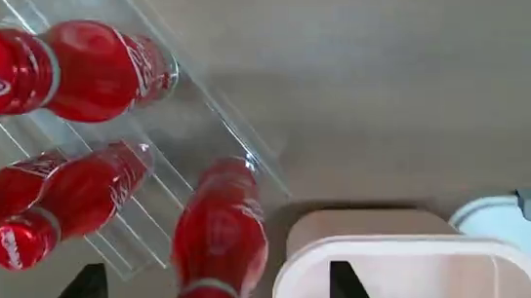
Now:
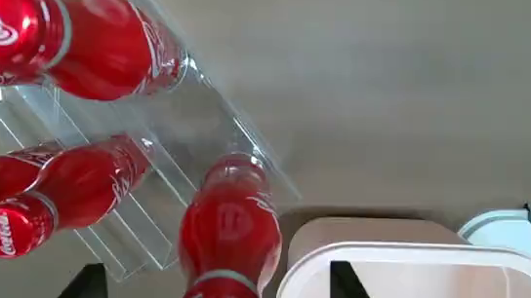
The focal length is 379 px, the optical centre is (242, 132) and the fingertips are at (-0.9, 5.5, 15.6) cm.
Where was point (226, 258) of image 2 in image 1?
[212, 266]
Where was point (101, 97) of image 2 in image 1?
[94, 120]
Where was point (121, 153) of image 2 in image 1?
[119, 161]
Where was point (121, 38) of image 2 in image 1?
[107, 66]
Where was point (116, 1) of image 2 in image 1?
[101, 29]
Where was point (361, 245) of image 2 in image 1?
[356, 239]
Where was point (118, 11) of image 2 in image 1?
[103, 40]
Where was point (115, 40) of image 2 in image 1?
[102, 68]
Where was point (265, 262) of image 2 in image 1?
[248, 269]
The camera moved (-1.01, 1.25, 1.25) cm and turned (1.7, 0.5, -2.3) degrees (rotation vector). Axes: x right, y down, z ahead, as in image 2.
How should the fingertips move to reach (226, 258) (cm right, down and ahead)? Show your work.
In image 1: (212, 266)
Lens distortion: small
Without the rotation = (212, 266) rotated by (-1.7, -0.5, 2.3) degrees = (203, 277)
Shift in x = 203 − 226 = -23 px
Pixels from centre = 203 − 242 = -39 px
Depth = (focal length × move right − pixels from centre × move ahead) ÷ shift = (379 × (-1.01) − (-39) × 1.25) ÷ (-23) = (-382.79 − (-48.75)) ÷ (-23) = -334.04 ÷ (-23) = 14.5 cm
Right of the camera = (x − centre x) × depth ÷ focal length = (226 − 242) × 14.5 ÷ 379 = -0.6 cm
Down from the camera = (y − centre y) × depth ÷ focal length = (258 − 132) × 14.5 ÷ 379 = 4.8 cm
Offset = (right, down, depth) − fingertips = (-0.6, 4.8, 14.5) − (-0.9, 5.5, 15.6) = (0.3, -0.7, -1.1) cm
Between the fingers? yes
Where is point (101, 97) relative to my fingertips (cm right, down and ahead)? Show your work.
In image 1: (94, 120)
Lens distortion: small
Without the rotation = (94, 120) rotated by (-1.7, -0.5, 2.3) degrees = (91, 125)
Shift in y = 125 − 97 = 28 px
Pixels from centre = 125 − 132 = -7 px
Depth = (focal length × move down − pixels from centre × move ahead) ÷ shift = (379 × 1.25 − (-7) × 1.25) ÷ 28 = (473.75 − (-8.75)) ÷ 28 = 482.5 ÷ 28 = 17.2 cm
Right of the camera = (x − centre x) × depth ÷ focal length = (101 − 242) × 17.2 ÷ 379 = -6.4 cm
Down from the camera = (y − centre y) × depth ÷ focal length = (97 − 132) × 17.2 ÷ 379 = -1.6 cm
Offset = (right, down, depth) − fingertips = (-6.4, -1.6, 17.2) − (-0.9, 5.5, 15.6) = (-5.5, -7.1, 1.6) cm
Between the fingers? no
